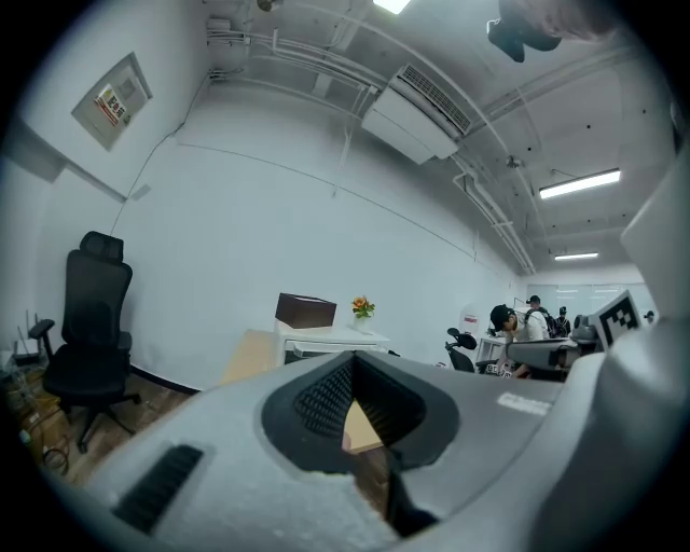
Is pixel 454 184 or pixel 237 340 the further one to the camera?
pixel 454 184

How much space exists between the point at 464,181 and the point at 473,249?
1.222 meters

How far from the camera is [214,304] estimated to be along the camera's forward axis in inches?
40.20

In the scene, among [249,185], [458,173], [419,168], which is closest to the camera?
[249,185]

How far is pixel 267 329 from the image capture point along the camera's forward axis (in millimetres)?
1175

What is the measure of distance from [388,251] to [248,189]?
1.439 metres

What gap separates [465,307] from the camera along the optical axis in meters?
2.219

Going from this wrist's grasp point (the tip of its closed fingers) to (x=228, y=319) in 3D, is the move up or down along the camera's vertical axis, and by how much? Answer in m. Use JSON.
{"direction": "down", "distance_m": 0.304}

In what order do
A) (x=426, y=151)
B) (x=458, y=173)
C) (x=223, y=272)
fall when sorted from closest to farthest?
(x=223, y=272) < (x=426, y=151) < (x=458, y=173)

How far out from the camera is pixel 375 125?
4.398 feet

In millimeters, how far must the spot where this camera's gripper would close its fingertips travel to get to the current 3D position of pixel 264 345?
1032

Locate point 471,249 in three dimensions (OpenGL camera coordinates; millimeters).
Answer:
(2101, 405, -2393)

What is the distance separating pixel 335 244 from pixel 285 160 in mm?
936

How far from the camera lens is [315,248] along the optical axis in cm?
136.2

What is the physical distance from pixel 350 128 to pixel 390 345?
95.89 inches

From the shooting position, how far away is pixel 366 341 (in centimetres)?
56.8

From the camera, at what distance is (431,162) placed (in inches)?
81.85

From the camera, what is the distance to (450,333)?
1.218 meters

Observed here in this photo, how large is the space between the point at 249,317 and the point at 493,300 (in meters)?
4.151

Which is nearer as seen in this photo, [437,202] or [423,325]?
[423,325]

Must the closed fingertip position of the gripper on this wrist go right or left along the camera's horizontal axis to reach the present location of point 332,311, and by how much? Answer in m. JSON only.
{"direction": "left", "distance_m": 0.076}

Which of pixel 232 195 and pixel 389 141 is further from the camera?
pixel 389 141

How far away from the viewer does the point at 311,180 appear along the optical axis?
136.9cm

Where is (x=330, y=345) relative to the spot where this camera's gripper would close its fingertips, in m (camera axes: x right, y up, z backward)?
(-0.068, -0.185, -0.396)

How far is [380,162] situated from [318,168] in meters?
0.784

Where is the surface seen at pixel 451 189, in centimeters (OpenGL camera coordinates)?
(167.4, 137.8, -224.0)

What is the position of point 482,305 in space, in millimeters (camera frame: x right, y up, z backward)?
(2499, -610, -2522)
